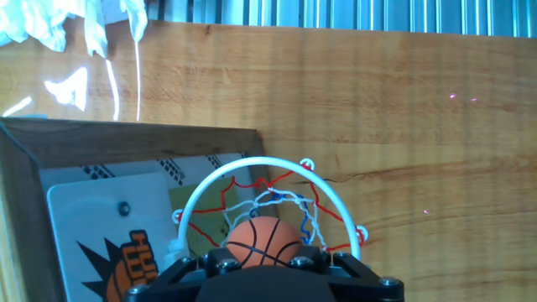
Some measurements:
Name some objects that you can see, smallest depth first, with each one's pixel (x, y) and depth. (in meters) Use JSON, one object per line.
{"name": "wooden box", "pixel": [31, 271], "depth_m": 0.199}
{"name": "white basketball hoop", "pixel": [179, 215], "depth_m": 0.307}

